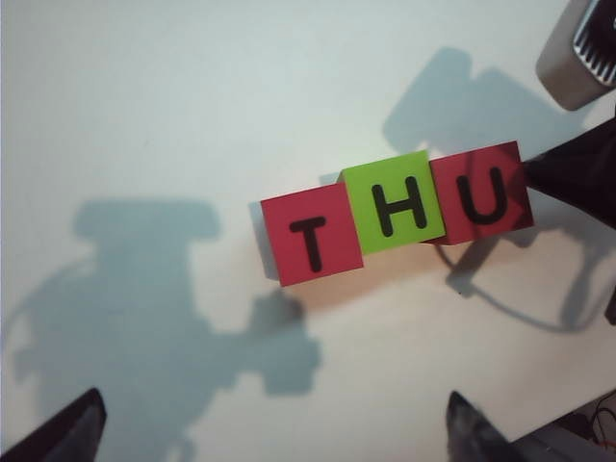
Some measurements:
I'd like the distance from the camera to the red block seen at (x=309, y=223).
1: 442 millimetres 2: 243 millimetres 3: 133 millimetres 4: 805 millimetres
2
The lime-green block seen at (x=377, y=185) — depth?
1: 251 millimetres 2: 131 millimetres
1
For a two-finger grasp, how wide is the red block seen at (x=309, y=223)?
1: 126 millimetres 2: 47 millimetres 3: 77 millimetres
2
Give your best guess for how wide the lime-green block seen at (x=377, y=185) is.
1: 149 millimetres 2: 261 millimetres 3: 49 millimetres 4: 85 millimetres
3
